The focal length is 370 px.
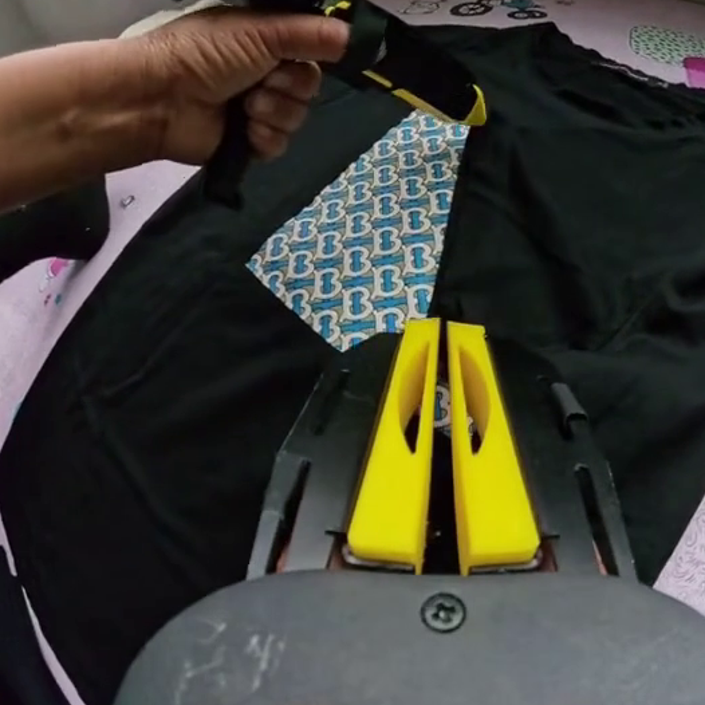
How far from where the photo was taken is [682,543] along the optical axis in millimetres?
105

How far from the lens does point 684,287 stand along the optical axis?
128 mm

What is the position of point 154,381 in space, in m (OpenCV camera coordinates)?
(-0.130, 0.020, 0.232)

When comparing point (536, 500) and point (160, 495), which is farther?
point (160, 495)

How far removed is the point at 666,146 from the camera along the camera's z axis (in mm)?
159

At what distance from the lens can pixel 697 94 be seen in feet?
0.529

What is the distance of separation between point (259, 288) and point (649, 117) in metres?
0.291

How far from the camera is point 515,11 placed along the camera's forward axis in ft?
0.918

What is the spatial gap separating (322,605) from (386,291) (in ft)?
0.535

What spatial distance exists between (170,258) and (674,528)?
349mm

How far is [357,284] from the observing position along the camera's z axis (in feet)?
0.663

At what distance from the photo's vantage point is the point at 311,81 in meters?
0.142

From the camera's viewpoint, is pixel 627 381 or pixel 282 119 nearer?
pixel 627 381

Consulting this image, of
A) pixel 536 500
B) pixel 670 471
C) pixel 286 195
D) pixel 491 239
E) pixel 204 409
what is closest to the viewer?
pixel 536 500

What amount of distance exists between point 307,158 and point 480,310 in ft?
0.590

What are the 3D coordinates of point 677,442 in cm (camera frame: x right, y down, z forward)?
(13.4, 4.3, 11.6)

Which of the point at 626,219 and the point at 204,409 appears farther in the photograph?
the point at 204,409

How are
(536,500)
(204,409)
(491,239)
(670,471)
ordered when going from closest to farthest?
(536,500)
(670,471)
(491,239)
(204,409)

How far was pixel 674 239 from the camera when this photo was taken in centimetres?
13.9

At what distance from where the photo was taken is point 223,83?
0.127 metres

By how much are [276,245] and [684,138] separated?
28.7cm

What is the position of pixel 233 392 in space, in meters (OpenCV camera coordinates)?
(-0.066, 0.022, 0.205)

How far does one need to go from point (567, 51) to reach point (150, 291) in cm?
39.7
